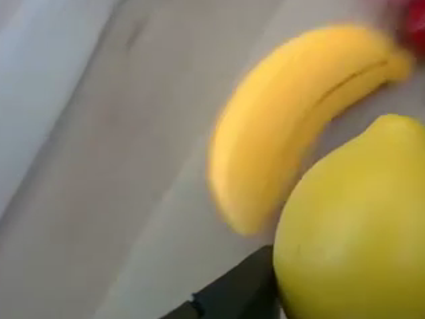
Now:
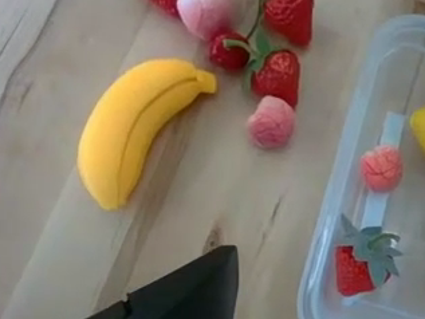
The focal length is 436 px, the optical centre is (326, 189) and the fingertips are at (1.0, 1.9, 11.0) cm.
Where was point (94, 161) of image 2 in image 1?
[236, 171]
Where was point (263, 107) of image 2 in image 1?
out of view
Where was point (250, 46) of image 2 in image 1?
out of view
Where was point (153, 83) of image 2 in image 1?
[329, 68]
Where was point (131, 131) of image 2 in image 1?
[291, 136]
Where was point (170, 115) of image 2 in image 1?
[339, 110]
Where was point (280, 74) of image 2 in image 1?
out of view
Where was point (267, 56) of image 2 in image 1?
out of view
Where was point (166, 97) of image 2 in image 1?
[343, 89]
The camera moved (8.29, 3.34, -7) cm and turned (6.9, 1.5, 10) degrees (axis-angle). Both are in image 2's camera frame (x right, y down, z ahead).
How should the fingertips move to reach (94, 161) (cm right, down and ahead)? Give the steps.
In image 1: (236, 171)
Lens distortion: small
Without the rotation = (236, 171) rotated by (-6.9, -1.5, -10) degrees = (226, 240)
Shift in x = 226 - 94 = 132 px
Pixels from centre = 226 - 326 = -100 px
Depth = (focal length · move right - pixels from centre · move ahead) / shift = (436 · 8.29 - (-100) · (-7)) / 132 = (3614.44 - 700) / 132 = 2914.44 / 132 = 22.1 cm
Right of the camera = (x - centre x) · depth / focal length = (94 - 326) · 22.1 / 436 = -11.8 cm
Down from the camera = (y - centre y) · depth / focal length = (161 - 189) · 22.1 / 436 = -1.4 cm
Offset = (right, down, depth) - fingertips = (-11.8, -1.4, 22.1) - (1.0, 1.9, 11.0) = (-12.8, -3.3, 11.1) cm
Between the fingers? no
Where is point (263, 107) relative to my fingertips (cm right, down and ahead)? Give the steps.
In image 1: out of view, so can't triangulate
Estimated depth ≈ 24.7 cm
Right of the camera = (x - centre x) · depth / focal length = (263 - 326) · 24.7 / 436 = -3.6 cm
Down from the camera = (y - centre y) · depth / focal length = (107 - 189) · 24.7 / 436 = -4.6 cm
Offset = (right, down, depth) - fingertips = (-3.6, -4.6, 24.7) - (1.0, 1.9, 11.0) = (-4.6, -6.5, 13.7) cm
Between the fingers? no
